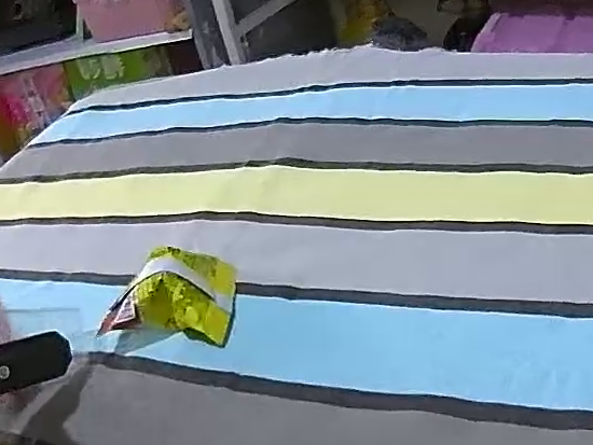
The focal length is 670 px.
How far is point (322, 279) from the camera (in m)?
0.29
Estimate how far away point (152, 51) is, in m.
1.13
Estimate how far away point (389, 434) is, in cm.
21.8
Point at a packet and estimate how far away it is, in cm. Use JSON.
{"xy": [179, 300], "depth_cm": 26.2}
